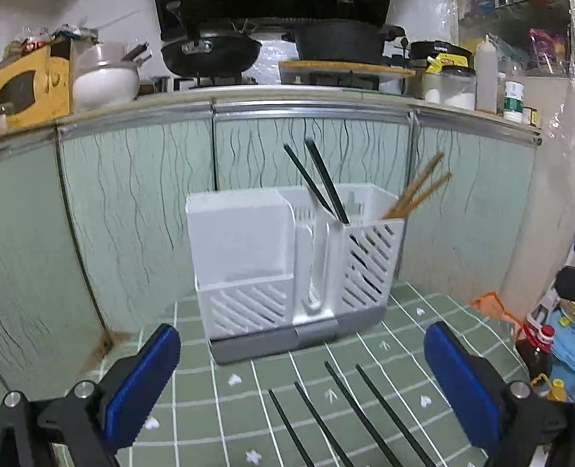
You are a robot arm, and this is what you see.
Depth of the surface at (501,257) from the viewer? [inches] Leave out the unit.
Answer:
29.4
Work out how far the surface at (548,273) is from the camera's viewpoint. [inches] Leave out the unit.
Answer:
23.5
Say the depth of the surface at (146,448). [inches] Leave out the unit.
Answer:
8.2
